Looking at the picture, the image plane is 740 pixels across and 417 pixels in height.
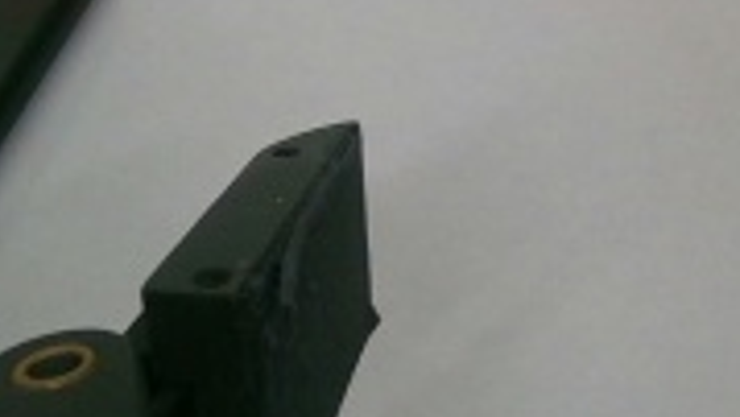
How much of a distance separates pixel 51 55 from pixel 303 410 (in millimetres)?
119

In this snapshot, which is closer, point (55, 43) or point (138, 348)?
point (138, 348)

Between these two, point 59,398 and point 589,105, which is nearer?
point 59,398

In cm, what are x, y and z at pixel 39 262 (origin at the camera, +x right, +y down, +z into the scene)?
(-5.5, 0.9, 16.7)

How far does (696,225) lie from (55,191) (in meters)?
0.132

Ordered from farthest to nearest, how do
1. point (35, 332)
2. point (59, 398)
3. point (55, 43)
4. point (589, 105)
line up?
point (589, 105) > point (55, 43) > point (35, 332) > point (59, 398)

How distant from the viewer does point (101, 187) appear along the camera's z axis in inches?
6.91

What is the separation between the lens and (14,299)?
0.163 m

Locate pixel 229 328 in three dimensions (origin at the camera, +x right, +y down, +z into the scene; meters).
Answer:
(-0.011, 0.010, 0.075)

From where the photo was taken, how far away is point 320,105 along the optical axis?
0.633ft

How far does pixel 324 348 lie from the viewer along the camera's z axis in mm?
94

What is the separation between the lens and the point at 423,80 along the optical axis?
20.1cm

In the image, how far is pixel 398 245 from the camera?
0.181 metres

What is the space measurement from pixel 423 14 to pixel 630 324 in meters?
0.086

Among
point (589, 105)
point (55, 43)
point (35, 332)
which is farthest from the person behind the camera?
point (589, 105)

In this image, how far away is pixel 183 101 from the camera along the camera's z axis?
18.7cm

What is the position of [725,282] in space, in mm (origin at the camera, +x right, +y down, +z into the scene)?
(79, 17, 190)

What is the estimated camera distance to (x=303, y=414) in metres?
0.088

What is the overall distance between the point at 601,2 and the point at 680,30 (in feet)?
0.074

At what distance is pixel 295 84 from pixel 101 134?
0.039 m

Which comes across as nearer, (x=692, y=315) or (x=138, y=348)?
(x=138, y=348)

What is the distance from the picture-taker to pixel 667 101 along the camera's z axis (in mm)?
212
